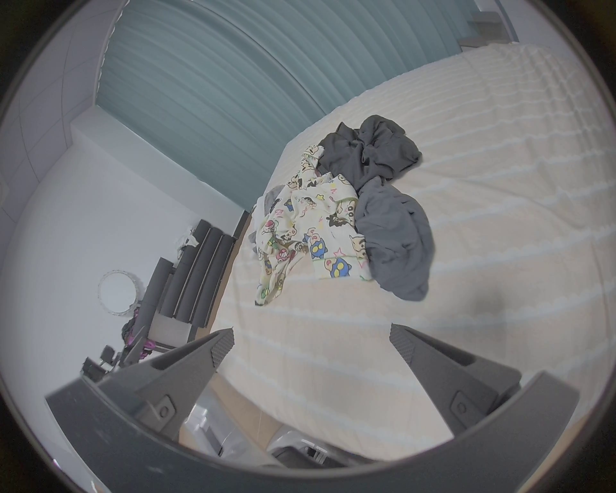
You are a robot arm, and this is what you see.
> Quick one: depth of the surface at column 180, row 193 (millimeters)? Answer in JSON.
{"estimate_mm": 1655}
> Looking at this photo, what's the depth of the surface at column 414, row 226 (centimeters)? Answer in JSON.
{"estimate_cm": 20.2}
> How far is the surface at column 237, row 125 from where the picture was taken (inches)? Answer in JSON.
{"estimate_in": 51.9}
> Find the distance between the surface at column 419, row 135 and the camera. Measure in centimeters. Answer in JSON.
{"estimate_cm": 33.2}
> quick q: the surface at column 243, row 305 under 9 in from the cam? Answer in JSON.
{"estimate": false}
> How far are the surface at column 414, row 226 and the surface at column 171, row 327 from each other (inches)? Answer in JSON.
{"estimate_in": 96.5}
